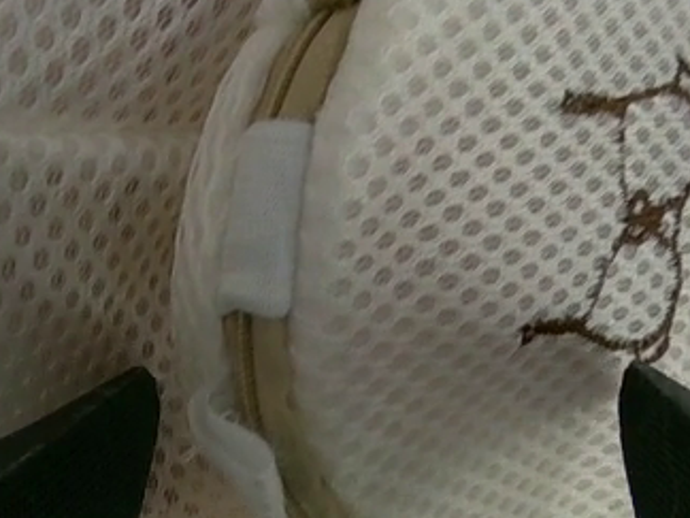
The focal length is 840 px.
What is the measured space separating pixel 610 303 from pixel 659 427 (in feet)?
0.08

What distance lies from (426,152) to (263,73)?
0.082ft

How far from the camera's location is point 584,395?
0.459 ft

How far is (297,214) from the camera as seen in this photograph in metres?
0.11

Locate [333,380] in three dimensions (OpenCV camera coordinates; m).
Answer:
(-0.002, 0.017, 0.114)

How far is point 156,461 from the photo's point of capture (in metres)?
0.15

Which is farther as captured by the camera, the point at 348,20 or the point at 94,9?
the point at 94,9

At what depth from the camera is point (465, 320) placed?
0.12m

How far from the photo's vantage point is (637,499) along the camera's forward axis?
13.4cm

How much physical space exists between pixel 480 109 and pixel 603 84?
0.086 ft

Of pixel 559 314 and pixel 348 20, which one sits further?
pixel 559 314

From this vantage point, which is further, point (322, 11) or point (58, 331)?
point (58, 331)

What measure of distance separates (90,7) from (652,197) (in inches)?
3.78

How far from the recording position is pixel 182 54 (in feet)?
0.47

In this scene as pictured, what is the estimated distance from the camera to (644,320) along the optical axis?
144 millimetres

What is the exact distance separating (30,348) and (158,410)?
25mm

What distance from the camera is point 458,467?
0.13m

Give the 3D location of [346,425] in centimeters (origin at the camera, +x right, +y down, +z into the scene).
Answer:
(0.0, 2.3, 11.7)

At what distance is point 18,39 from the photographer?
12.7cm

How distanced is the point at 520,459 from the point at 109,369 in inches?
2.82

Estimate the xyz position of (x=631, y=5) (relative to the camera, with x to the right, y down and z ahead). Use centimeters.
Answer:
(4.4, -3.9, 12.6)
